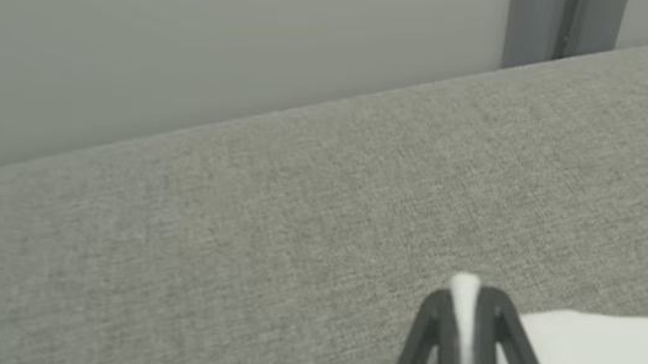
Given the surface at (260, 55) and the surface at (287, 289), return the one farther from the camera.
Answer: The surface at (260, 55)
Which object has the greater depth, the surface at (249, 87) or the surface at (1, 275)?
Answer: The surface at (249, 87)
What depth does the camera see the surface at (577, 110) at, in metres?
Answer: ~0.188 metres
